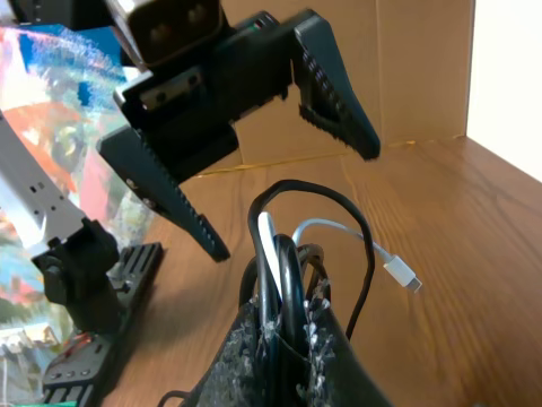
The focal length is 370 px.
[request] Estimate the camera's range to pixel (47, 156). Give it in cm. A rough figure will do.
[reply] 99
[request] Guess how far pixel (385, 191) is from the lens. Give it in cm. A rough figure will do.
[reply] 76
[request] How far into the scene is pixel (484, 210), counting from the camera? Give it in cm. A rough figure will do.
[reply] 64
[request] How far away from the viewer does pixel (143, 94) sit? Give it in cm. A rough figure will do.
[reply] 19
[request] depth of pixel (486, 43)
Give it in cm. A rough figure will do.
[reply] 80
